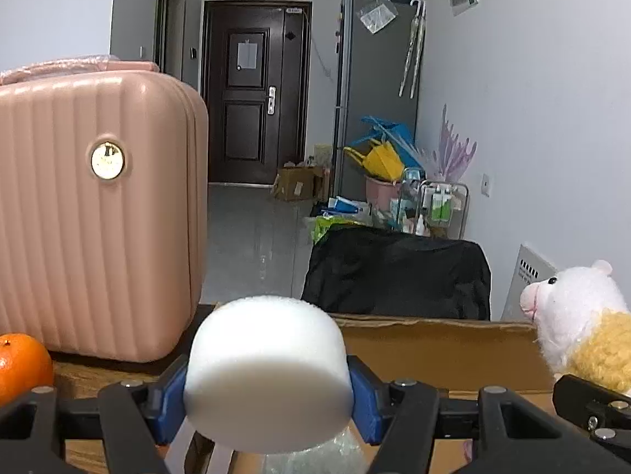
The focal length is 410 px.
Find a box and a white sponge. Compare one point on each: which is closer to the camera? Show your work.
Box: at (295, 182), depth ≈ 406.6 cm
White sponge: at (268, 373), depth ≈ 11.9 cm
Depths: 11.9 < 406.6
Closer: white sponge
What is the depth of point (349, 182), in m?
2.834
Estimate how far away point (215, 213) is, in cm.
367.2
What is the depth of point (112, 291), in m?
0.295
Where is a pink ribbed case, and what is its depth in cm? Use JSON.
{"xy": [20, 241], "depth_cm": 28.3}
